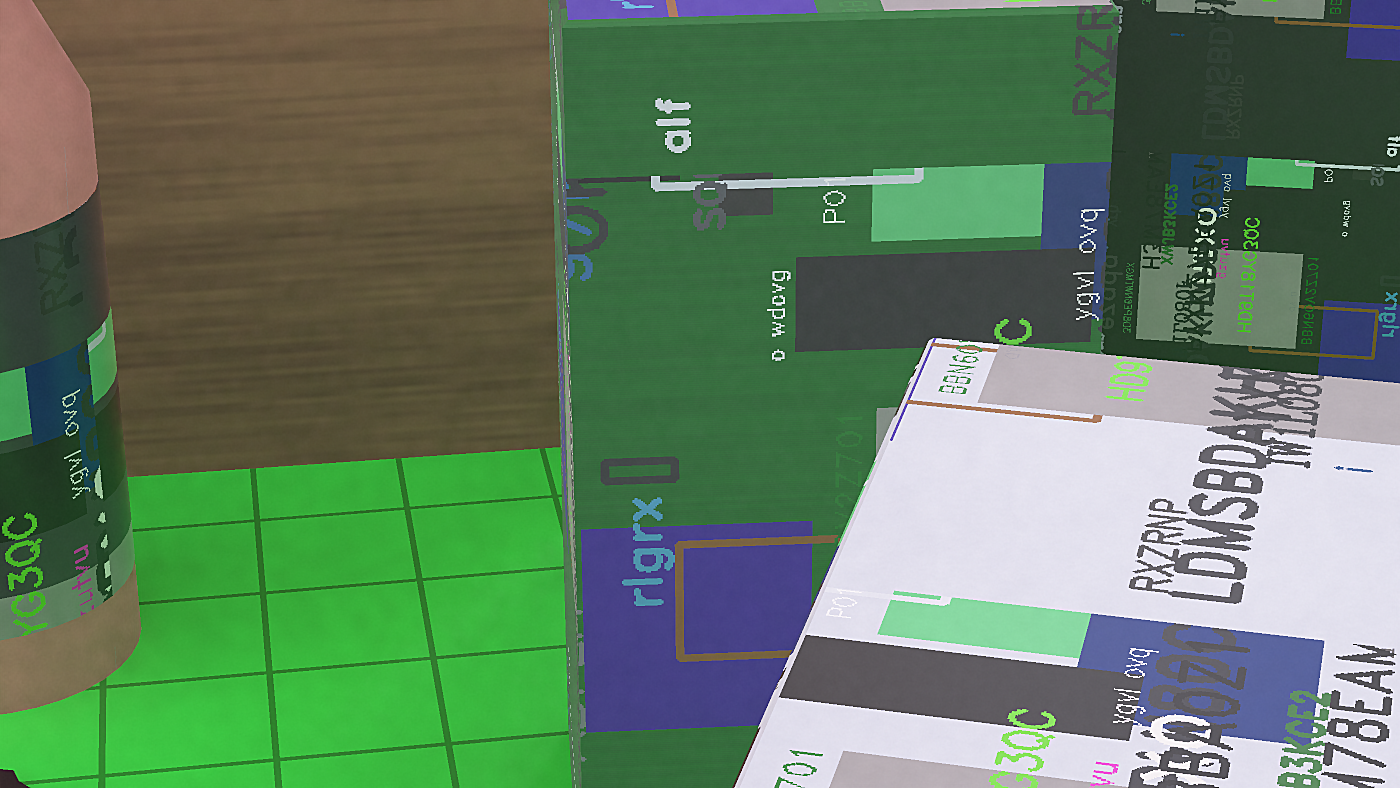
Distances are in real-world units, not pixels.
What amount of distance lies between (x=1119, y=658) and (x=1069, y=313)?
183 mm

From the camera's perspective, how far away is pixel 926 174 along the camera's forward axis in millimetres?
401

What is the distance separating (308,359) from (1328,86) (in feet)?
0.684

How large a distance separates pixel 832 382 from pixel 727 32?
51 mm

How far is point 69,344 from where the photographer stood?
531mm

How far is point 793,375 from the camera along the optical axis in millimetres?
412

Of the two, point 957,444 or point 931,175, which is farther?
point 931,175

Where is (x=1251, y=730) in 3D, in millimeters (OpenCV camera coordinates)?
(40, 24, 222)

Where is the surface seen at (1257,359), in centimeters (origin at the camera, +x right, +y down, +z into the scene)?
(10.7, -0.7, 59.6)

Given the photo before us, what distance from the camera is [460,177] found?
2.015 ft

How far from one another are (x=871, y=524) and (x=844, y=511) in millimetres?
171

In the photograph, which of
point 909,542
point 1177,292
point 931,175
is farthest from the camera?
point 1177,292

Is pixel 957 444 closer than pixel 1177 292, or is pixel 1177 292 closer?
pixel 957 444

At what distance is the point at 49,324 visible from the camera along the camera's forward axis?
1.724ft

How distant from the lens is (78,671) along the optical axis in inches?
21.81

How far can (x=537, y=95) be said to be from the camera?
609 mm

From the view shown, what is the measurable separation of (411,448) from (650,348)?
0.236 metres

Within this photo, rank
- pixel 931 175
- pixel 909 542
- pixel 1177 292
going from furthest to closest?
pixel 1177 292, pixel 931 175, pixel 909 542

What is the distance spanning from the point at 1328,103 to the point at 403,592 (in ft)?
0.641

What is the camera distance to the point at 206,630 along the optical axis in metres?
0.575

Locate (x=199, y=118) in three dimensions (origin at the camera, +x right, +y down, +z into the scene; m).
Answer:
(-0.097, -0.053, 0.601)

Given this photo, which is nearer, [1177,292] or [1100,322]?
[1100,322]

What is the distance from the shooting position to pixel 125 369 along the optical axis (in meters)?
0.621
